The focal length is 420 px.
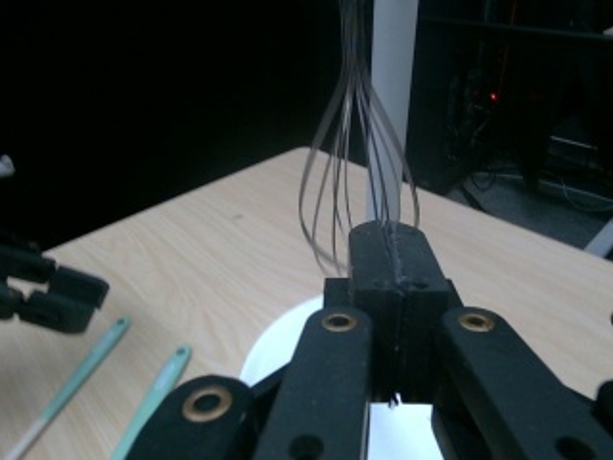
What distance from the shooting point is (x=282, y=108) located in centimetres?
160.0

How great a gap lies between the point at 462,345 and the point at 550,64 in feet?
5.745

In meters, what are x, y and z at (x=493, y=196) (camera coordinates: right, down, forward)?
(0.810, -0.146, 1.732)

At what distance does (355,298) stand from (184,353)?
31.9cm

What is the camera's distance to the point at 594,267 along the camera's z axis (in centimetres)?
42.0

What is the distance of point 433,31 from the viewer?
1133mm

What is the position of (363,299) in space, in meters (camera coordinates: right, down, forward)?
(0.011, 0.014, 0.083)

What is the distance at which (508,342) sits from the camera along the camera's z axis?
0.064 metres

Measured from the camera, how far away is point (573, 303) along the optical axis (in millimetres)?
378

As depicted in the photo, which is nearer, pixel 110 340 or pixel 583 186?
pixel 110 340

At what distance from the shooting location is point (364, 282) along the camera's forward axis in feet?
0.278

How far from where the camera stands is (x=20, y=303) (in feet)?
0.947

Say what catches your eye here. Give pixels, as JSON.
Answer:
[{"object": "whisk", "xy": [359, 144]}]

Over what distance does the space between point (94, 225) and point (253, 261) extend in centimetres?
96.9

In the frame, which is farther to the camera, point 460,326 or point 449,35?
point 449,35

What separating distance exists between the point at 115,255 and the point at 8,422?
0.683ft

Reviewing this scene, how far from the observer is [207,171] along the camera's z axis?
1471 millimetres

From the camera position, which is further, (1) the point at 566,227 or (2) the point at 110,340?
(1) the point at 566,227
